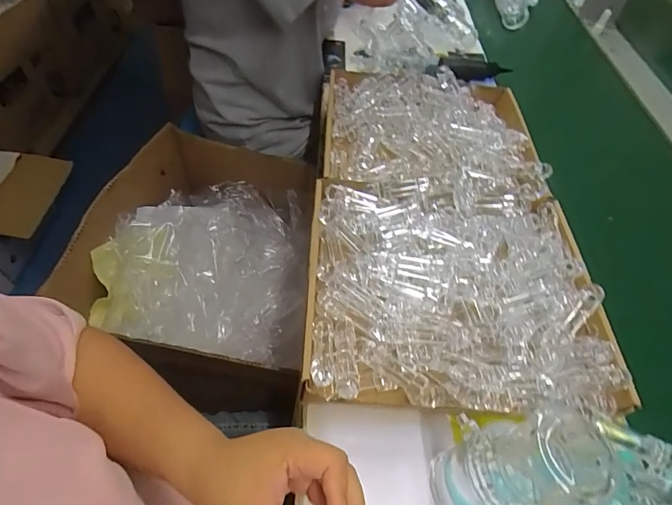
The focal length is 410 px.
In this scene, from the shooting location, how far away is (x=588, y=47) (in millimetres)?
1048

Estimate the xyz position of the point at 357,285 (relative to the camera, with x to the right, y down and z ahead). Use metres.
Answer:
(0.024, 0.037, 0.459)

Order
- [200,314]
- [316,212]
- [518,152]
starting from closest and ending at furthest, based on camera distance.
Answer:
[316,212] → [518,152] → [200,314]

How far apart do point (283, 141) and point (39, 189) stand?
93.8cm

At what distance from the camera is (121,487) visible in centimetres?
27.5

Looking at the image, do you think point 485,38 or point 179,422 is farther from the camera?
point 485,38

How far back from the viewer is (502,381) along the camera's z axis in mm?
392

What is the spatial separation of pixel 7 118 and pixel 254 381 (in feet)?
5.175

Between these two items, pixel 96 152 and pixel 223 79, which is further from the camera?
pixel 96 152

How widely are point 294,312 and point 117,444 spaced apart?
410mm

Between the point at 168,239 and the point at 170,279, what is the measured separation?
0.246 ft

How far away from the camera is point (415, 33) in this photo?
81.0 centimetres

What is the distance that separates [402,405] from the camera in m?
0.422

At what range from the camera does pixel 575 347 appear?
1.350ft

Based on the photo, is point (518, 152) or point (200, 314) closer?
point (518, 152)

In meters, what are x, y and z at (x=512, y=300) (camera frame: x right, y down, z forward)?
(0.184, 0.051, 0.440)

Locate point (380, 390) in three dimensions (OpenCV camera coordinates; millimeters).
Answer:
(45, 141, 422)

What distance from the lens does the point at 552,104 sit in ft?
3.813

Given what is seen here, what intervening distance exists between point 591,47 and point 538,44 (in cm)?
11.9

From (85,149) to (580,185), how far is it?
5.803 feet

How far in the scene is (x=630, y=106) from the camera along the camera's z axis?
1.078m

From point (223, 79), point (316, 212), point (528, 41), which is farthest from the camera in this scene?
point (528, 41)

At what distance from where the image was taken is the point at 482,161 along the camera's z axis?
609 mm
